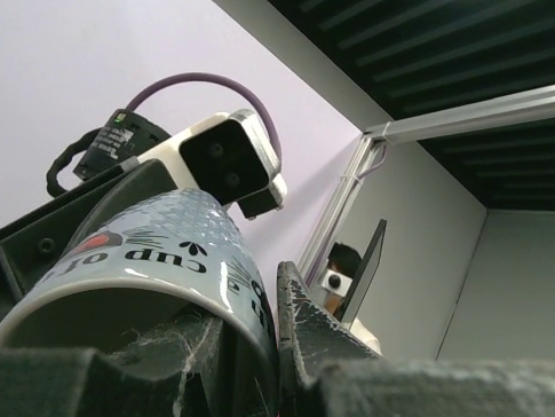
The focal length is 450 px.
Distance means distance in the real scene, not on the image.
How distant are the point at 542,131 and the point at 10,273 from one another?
11.665ft

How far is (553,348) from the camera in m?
3.011

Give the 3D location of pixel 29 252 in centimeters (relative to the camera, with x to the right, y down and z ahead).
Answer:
(-10.6, 1.9, 19.0)

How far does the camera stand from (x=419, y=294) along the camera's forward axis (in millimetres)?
3724

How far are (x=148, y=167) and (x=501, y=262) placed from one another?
4064 millimetres

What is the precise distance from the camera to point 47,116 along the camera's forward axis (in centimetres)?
60.9

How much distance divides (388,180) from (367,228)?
0.439m

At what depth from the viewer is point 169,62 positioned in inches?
27.46

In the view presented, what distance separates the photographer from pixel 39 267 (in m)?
0.191

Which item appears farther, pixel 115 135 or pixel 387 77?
pixel 387 77

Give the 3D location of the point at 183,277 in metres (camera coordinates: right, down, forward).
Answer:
(-0.021, 0.016, 0.102)

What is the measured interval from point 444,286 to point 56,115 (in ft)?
12.477

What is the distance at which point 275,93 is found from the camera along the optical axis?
2.648ft

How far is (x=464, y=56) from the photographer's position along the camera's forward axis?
285.7 centimetres

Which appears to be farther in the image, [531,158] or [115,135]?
[531,158]

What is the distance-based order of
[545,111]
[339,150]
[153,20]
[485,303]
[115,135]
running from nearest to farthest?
[115,135] < [545,111] < [153,20] < [339,150] < [485,303]

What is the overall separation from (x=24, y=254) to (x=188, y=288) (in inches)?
4.97

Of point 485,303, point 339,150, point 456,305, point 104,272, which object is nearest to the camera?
point 104,272

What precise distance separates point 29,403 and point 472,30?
303.2 cm

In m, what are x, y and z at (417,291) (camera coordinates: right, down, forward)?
(1.164, 0.690, 3.709)

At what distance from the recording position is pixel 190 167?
24.9 centimetres

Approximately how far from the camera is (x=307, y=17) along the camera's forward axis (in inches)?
125.19

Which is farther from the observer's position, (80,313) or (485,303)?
(485,303)
